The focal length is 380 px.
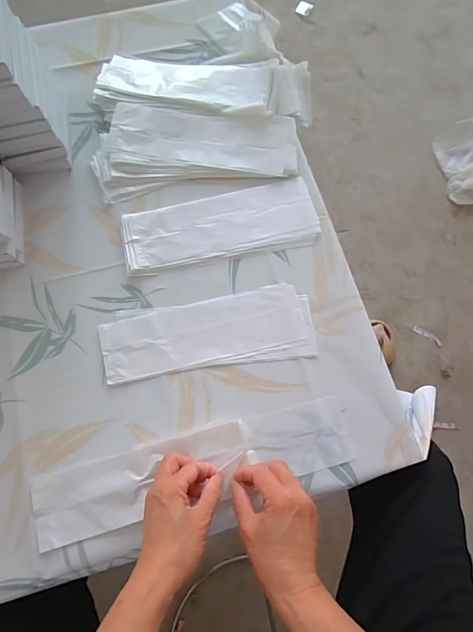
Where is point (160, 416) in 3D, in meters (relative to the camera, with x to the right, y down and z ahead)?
(-0.090, 0.119, 0.453)

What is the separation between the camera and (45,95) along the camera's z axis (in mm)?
474

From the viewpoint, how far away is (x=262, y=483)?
0.369 metres

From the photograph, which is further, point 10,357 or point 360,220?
point 360,220

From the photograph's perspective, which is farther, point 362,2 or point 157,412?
point 362,2

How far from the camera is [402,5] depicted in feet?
3.785

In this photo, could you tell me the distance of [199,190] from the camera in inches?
20.73

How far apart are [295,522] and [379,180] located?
933mm

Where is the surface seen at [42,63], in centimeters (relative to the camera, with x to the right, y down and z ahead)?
(-25.7, -33.5, 50.5)

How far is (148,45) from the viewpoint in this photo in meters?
0.589

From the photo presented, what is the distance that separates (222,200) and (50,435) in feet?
1.197

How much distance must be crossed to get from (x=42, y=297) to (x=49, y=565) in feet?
0.997

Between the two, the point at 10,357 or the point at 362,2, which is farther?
the point at 362,2

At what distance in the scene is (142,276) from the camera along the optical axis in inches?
19.38

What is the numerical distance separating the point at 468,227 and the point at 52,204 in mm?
967

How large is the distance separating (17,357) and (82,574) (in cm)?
25.3

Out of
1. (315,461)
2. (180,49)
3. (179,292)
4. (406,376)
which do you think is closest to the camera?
(315,461)

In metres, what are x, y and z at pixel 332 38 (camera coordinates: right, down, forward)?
(0.293, -0.845, 1.161)

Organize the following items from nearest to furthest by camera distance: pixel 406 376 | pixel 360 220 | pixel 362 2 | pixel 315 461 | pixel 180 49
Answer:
pixel 315 461
pixel 180 49
pixel 406 376
pixel 360 220
pixel 362 2

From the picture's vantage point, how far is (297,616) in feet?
1.000

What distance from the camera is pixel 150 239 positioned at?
50.3cm

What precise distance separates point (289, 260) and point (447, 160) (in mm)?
801

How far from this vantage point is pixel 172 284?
1.618 feet
